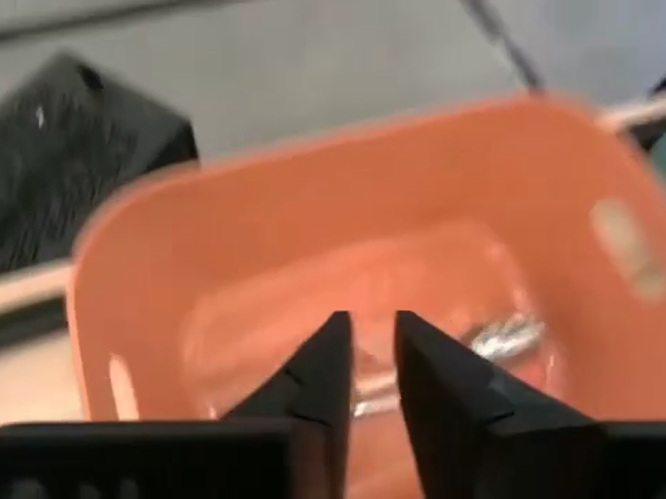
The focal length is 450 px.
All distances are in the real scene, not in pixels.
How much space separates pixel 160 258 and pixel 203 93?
1.24 meters

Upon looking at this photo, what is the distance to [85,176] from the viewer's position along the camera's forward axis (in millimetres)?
614

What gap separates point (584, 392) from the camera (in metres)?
0.28

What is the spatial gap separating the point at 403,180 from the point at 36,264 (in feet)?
1.70

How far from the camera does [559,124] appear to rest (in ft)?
0.81

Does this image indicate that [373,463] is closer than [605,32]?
Yes

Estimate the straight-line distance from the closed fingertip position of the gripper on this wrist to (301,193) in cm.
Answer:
13.8

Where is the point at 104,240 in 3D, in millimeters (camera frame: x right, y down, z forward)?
(-94, -4, 183)

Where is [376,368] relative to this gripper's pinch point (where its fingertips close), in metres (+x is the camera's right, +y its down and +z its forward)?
(0.018, 0.056, 0.180)

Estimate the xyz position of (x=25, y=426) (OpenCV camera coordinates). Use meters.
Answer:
(-0.025, 0.014, 0.035)

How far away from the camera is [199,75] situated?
53.65 inches

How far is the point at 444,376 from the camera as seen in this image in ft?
0.24

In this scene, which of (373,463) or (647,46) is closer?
(373,463)

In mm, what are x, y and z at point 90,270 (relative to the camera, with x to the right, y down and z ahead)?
(-97, 9, 178)

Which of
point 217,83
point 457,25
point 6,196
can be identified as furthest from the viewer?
point 457,25

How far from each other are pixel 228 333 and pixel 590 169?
234 millimetres

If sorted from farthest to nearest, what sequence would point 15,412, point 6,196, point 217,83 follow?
1. point 217,83
2. point 6,196
3. point 15,412

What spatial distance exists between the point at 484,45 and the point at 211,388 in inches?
63.49

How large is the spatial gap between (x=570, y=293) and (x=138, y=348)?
0.26 m

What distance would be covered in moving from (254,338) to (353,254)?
8.7 centimetres

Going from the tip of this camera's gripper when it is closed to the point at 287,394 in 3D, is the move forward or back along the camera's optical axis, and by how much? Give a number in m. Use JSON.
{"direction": "back", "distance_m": 0.044}

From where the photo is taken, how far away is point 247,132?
1.29 metres

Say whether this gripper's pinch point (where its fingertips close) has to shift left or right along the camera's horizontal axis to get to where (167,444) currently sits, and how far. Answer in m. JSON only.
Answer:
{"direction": "left", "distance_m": 0.023}

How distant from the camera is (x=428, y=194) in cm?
28.8

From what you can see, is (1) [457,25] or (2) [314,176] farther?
(1) [457,25]

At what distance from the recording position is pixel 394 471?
0.27 metres

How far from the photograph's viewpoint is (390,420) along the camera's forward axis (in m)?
0.28
